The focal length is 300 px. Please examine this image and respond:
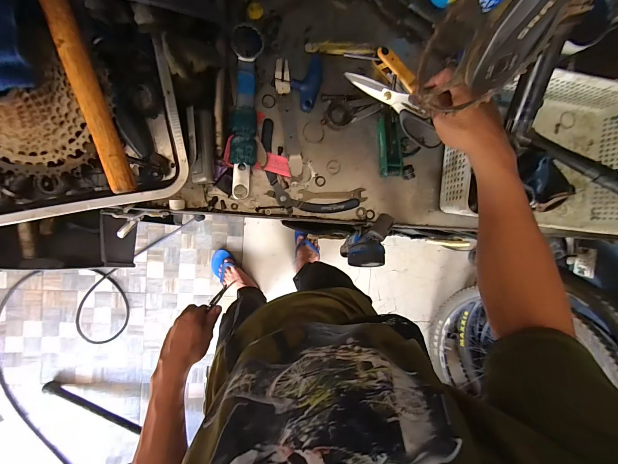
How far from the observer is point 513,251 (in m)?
0.351

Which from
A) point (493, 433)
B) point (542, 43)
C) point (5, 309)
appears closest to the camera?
point (493, 433)

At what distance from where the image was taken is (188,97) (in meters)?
0.406

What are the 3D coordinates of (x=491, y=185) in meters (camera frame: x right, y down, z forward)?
(0.221, -0.056, 0.363)

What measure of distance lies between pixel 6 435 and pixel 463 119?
1866 mm

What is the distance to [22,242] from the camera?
617 millimetres

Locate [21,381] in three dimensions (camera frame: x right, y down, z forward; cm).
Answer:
(-114.6, 59.6, 120.0)

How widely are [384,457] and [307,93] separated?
47.3cm

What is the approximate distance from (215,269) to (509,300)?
3.702 feet

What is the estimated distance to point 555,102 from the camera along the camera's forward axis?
1.775ft

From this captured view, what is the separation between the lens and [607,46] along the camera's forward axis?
515 millimetres

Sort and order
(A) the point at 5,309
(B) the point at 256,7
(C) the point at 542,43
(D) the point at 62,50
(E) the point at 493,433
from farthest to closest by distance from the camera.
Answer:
(A) the point at 5,309
(B) the point at 256,7
(D) the point at 62,50
(C) the point at 542,43
(E) the point at 493,433

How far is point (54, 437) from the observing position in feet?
4.036

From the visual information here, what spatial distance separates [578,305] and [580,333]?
165mm

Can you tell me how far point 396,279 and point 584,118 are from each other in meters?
0.995

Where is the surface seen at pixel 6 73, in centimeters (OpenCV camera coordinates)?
(-32.3, -16.9, 32.1)

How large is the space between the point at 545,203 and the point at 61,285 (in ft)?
5.206

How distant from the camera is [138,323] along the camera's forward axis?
1.250 m

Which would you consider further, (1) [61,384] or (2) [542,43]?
(1) [61,384]

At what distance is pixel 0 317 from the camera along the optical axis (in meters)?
1.166

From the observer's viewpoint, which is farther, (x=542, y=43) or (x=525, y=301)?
(x=525, y=301)

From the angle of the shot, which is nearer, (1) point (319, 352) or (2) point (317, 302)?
(1) point (319, 352)

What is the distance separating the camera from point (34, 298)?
3.907ft
